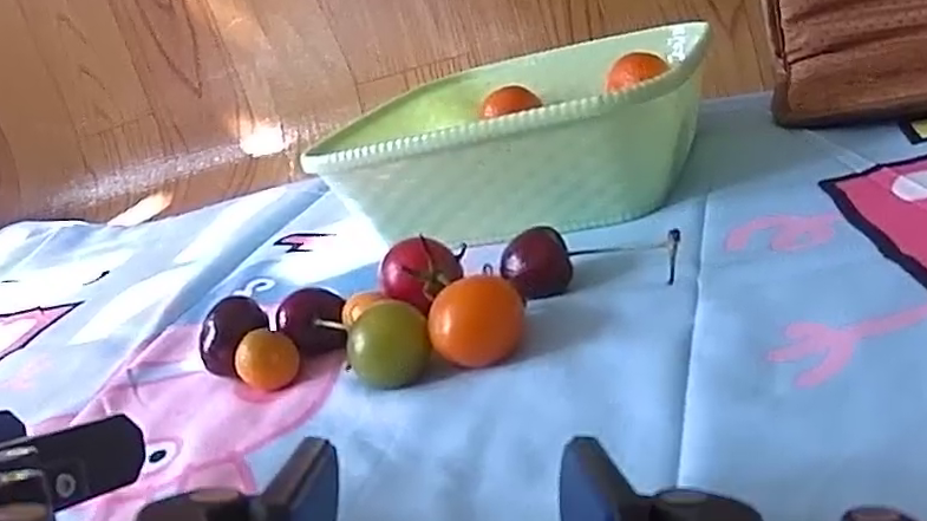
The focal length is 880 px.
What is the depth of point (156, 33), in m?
0.639
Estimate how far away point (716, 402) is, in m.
0.212
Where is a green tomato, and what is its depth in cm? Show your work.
Location: (390, 347)
Edges: (388, 300), (388, 388)
Size in pixels = 388 - 300 = 88 px
Real size ~ 2.7 cm
Distance = focal length * real size / size in pixels = 880 * 2.7 / 88 = 27.0 cm
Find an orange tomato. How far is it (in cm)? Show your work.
Location: (475, 326)
Edges: (428, 321), (523, 321)
Size in pixels = 523 - 428 = 95 px
Real size ~ 2.9 cm
Distance = focal length * real size / size in pixels = 880 * 2.9 / 95 = 26.9 cm
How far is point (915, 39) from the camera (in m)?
0.440
